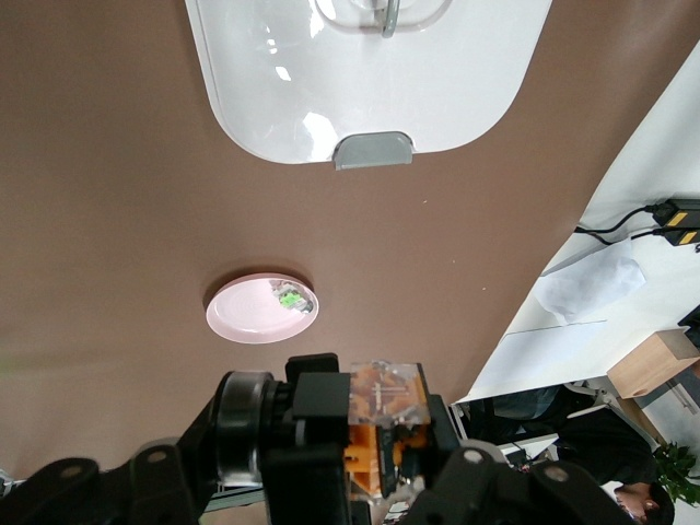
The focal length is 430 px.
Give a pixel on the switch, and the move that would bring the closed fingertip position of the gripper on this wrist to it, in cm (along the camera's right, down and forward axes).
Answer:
(385, 421), offset (1.9, -1.9, -4.6)

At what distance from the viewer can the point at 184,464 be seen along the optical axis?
0.111m

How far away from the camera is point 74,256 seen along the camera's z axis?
54.2cm

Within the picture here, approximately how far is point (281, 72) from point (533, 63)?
1.092ft

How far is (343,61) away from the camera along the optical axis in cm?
28.0

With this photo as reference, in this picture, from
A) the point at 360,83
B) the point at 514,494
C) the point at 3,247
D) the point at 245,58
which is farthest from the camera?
the point at 3,247

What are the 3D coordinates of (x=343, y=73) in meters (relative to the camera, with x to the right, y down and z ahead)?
(-0.006, -0.131, 0.287)

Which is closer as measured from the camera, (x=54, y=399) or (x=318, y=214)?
(x=318, y=214)

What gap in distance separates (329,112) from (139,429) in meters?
0.925

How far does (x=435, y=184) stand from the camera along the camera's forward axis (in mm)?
580

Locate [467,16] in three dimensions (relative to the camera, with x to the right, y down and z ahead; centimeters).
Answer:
(7.5, -16.4, 27.6)

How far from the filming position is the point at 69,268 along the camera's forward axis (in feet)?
1.824

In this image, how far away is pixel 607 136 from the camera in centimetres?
58.0

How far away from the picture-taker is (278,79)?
0.920 ft

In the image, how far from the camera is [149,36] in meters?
0.375

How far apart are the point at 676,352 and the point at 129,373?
133.0 centimetres

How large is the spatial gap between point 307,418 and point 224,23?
23.7 cm

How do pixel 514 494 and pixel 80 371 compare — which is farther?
pixel 80 371
